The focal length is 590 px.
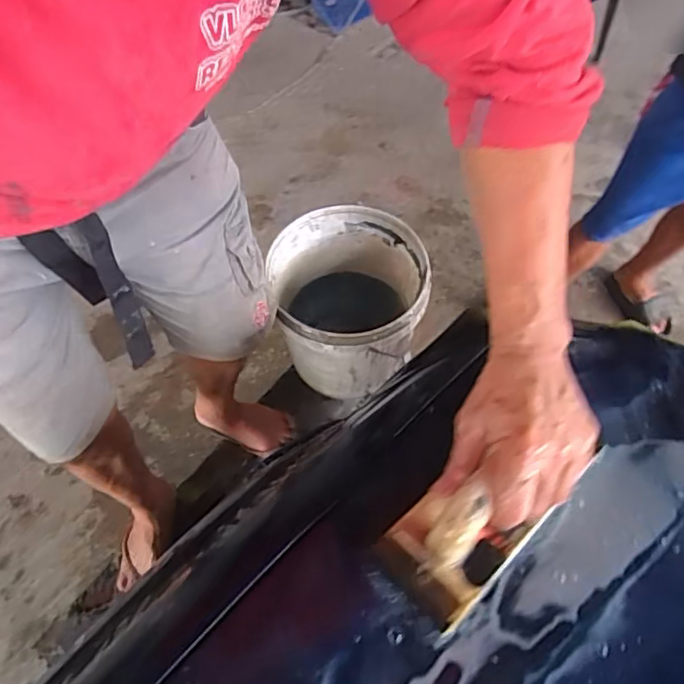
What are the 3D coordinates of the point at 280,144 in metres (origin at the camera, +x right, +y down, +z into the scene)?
(-0.266, -0.855, 2.540)

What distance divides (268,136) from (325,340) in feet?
5.788

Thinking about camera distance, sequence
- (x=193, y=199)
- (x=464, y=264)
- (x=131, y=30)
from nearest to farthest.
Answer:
1. (x=131, y=30)
2. (x=193, y=199)
3. (x=464, y=264)

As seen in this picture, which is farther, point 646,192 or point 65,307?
point 646,192

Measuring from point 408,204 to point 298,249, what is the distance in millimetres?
1270

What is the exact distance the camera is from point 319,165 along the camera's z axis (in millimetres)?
2512

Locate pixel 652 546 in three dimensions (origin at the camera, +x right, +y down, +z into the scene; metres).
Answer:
(0.252, 0.166, 0.477)

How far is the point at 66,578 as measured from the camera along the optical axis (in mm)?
1666

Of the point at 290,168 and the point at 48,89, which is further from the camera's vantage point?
the point at 290,168

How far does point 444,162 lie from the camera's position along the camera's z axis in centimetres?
249.5

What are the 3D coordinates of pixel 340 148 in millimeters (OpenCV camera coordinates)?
(-9, -865, 2620)

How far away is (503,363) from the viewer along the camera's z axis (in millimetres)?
451

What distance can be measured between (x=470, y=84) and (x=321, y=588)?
0.574m

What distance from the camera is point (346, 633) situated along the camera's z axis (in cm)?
43.3

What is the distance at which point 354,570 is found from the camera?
735 mm

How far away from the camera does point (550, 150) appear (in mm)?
424

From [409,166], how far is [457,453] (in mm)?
2430

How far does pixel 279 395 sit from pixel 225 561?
786 mm

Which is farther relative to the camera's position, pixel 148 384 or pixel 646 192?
pixel 148 384

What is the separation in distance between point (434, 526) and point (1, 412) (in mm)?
516

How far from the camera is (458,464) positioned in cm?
46.2

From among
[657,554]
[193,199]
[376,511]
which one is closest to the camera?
[657,554]

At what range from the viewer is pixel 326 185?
2.432 metres
